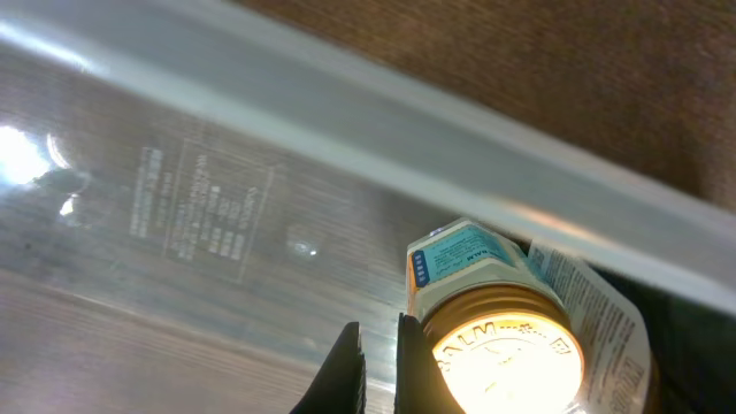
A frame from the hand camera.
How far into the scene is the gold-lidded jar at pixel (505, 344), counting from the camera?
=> About 8.4 centimetres
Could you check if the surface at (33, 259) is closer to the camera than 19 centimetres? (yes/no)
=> Yes
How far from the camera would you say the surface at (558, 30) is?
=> About 11.0 centimetres
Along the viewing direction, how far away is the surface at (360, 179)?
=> About 12.8 centimetres
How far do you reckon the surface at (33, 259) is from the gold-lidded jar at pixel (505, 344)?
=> About 16.8 centimetres
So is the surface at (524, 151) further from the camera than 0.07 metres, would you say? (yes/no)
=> Yes
